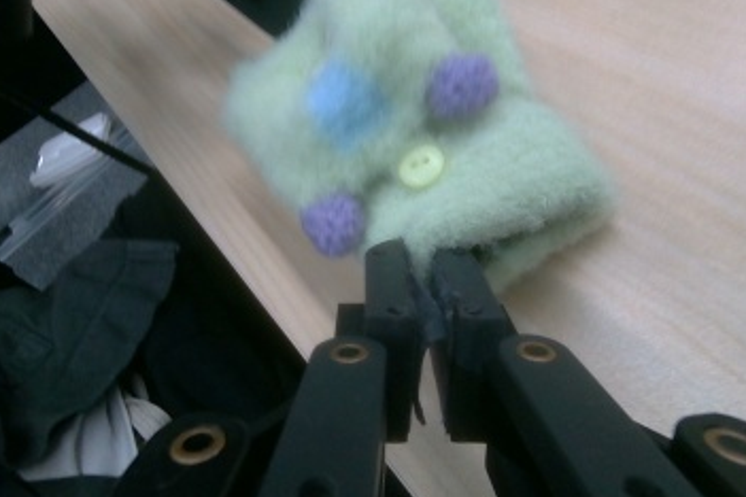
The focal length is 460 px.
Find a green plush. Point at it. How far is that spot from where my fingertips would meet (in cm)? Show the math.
Where the fingertips would meet: at (407, 273), depth: about 11.2 cm
Green plush: at (398, 134), depth: about 9.8 cm
Ahead = object depth - fingertip depth = 9.8 - 11.2 = -1.4 cm
Right of the fingertips: about -0.3 cm
Down from the fingertips: about -3.0 cm
Straight-line distance = sqrt(ahead^2 + right^2 + down^2) = sqrt((-1.4)^2 + (-0.3)^2 + (-3.0)^2) = 3.3 cm
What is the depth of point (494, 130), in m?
0.10
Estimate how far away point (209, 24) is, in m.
0.24
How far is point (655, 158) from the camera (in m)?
0.13
